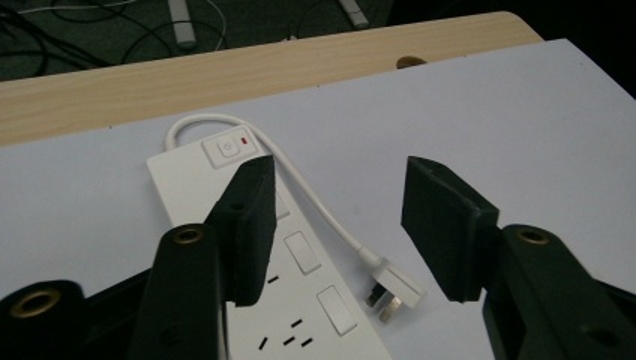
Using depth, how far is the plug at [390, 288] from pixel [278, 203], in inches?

It's about 3.9 inches.

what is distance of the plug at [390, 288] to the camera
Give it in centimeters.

21.7 centimeters, roughly.

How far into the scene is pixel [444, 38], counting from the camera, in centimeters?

Around 45.0 centimeters.

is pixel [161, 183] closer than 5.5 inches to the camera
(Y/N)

N

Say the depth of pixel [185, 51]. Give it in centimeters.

Close to 129.5 centimeters.

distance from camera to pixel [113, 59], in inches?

48.1 inches.

